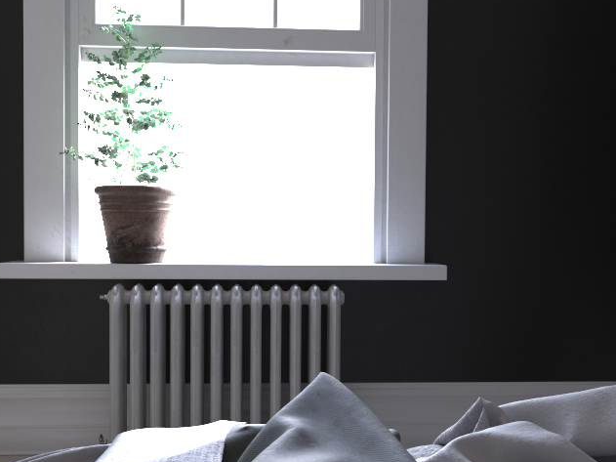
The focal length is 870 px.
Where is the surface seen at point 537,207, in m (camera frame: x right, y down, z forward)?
(1.12, -0.11, 4.22)

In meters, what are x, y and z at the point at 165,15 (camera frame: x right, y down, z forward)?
(-0.66, -0.99, 4.04)

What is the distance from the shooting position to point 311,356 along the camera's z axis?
3792mm

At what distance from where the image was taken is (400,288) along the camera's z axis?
4.19 metres

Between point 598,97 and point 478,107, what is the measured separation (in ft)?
1.97

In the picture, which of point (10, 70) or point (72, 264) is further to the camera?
point (10, 70)

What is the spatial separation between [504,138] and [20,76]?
2314 mm

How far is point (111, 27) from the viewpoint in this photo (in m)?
3.89

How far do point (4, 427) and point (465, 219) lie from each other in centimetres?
240

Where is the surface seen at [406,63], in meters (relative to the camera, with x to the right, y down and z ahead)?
(0.46, -0.78, 4.04)

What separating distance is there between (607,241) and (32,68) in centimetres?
284

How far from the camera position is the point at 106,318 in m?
4.12

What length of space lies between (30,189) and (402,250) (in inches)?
67.9

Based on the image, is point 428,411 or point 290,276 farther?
point 428,411

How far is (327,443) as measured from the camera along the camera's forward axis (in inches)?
51.4

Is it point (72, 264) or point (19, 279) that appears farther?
point (19, 279)

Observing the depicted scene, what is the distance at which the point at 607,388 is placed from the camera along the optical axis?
1476 millimetres

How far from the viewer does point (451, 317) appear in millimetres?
4202

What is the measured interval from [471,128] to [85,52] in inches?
71.8

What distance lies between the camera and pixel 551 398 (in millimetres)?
1520

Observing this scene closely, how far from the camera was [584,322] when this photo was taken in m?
4.24
